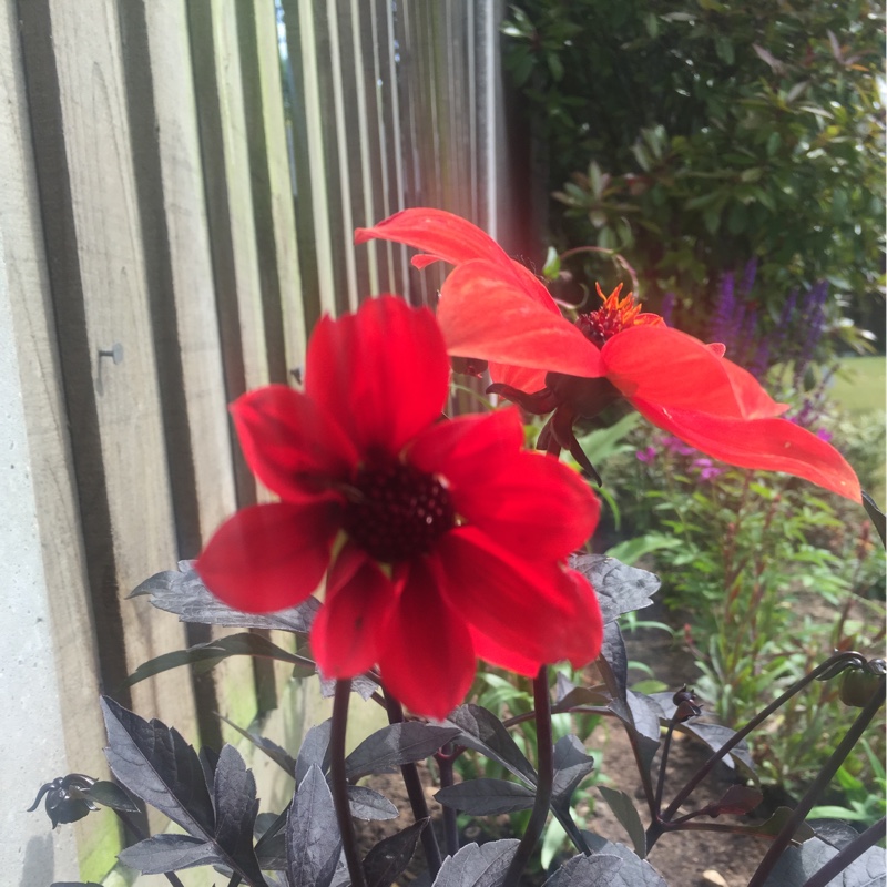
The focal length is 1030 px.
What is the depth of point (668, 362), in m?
0.18
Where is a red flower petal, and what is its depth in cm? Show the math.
Position in the image: (758, 445)
Edges: (634, 405), (858, 480)
Apparent span = √((858 - 634)² + (480 - 405)²) = 236 px
Real span ≈ 4.4 cm
Depth = focal length × real span / apparent span = 1030 × 4.4 / 236 = 19.2 cm
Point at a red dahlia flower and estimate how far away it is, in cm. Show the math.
Position in the image: (603, 359)
Edges: (355, 235), (860, 497)
Apparent span = √((860 - 355)² + (497 - 235)²) = 569 px
Real span ≈ 10.4 cm
Depth = focal length × real span / apparent span = 1030 × 10.4 / 569 = 18.8 cm
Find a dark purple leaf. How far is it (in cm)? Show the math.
Position in the image: (220, 654)
Edges: (120, 685), (311, 661)
Apparent span = √((311 - 120)² + (685 - 661)²) = 193 px
Real span ≈ 5.3 cm
Depth = focal length × real span / apparent span = 1030 × 5.3 / 193 = 28.3 cm
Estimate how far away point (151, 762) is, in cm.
26.6
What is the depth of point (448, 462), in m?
0.16
